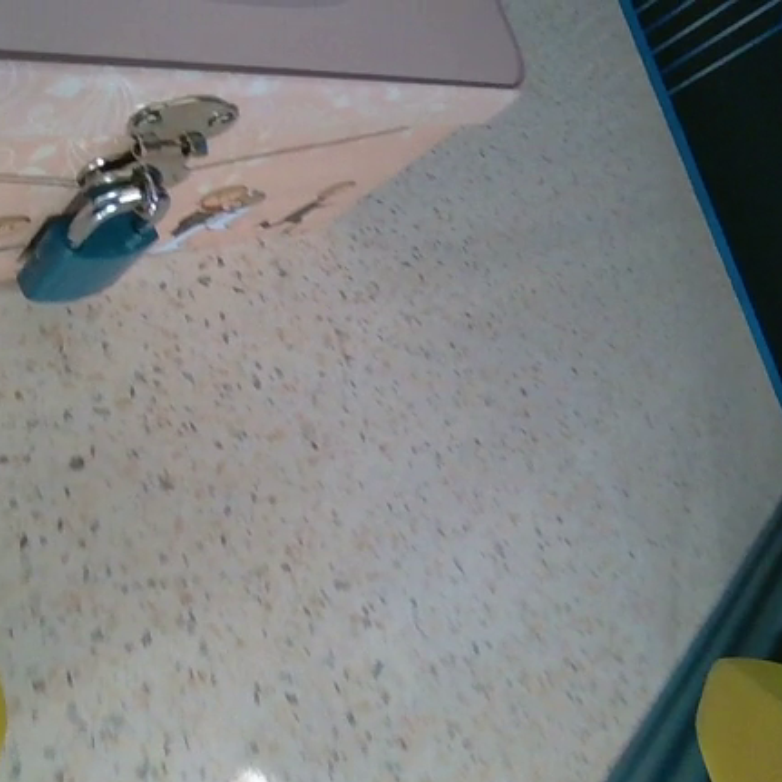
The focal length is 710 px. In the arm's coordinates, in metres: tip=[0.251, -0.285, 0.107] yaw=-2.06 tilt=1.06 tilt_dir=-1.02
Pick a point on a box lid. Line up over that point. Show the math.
Box lid: at (405, 40)
Where the gripper would land: (72, 700)
Gap right in the image ~ 0.019 m
Gap up in the image ~ 0.141 m
Image right, in the arm's axes = (cos(yaw), sin(yaw)) = (cos(-2.06), sin(-2.06)) = (-0.470, -0.883)
Image up, in the arm's axes = (-sin(yaw), cos(yaw)) = (0.883, -0.470)
Move = gap right * image right + gap up * image up = 0.019 * (-0.470, -0.883) + 0.141 * (0.883, -0.470) = (0.116, -0.083) m
Goal = tip + move = (0.251, -0.285) + (0.116, -0.083) = (0.367, -0.368) m
Distance to move = sqrt(0.116**2 + (-0.083)**2) = 0.143 m
Already lined up (within 0.02 m)? 0.143 >= 0.02, so no
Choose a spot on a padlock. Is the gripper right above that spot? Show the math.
Padlock: at (87, 245)
Where the gripper would land: (72, 700)
Gap right in the image ~ -0.026 m (measured parallel to the ground, though from here the point appears right of the landing spot)
Gap up in the image ~ 0.088 m
Image right, in the arm's axes = (cos(yaw), sin(yaw)) = (cos(-2.06), sin(-2.06)) = (-0.470, -0.883)
Image up, in the arm's axes = (-sin(yaw), cos(yaw)) = (0.883, -0.470)
Move = gap right * image right + gap up * image up = -0.026 * (-0.470, -0.883) + 0.088 * (0.883, -0.470) = (0.090, -0.018) m
Goal = tip + move = (0.251, -0.285) + (0.090, -0.018) = (0.341, -0.303) m
Distance to move = sqrt(0.090**2 + (-0.018)**2) = 0.092 m
Lined up (within 0.02 m)? 0.092 >= 0.02, so no
